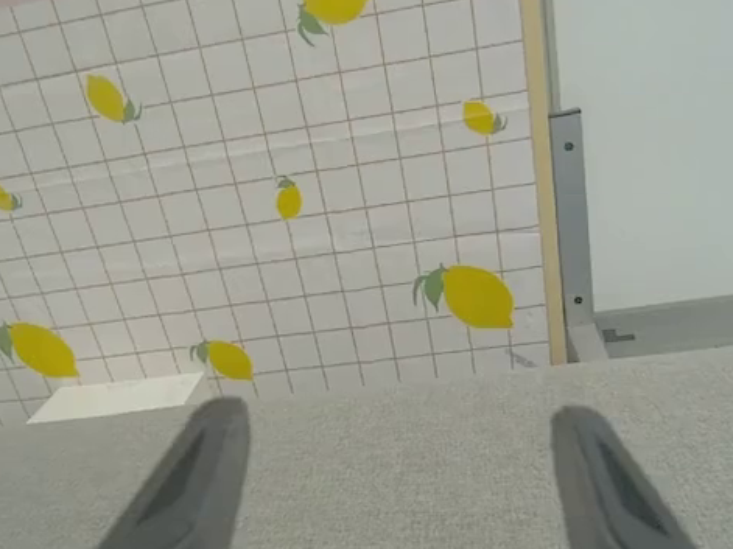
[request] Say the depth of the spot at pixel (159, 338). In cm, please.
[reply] 98.6 centimeters
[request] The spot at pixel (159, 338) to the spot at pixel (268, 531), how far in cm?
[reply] 70.6 centimeters
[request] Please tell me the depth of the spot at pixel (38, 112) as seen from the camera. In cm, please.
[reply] 89.4 centimeters
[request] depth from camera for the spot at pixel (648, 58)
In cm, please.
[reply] 95.9 centimeters
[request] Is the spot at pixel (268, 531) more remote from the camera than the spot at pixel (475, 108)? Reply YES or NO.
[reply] NO
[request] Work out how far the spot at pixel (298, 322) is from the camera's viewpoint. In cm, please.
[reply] 95.0 centimeters
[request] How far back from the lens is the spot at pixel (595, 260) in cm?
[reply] 105.6 centimeters
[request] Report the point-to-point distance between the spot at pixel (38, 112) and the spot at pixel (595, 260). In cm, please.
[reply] 72.8 centimeters
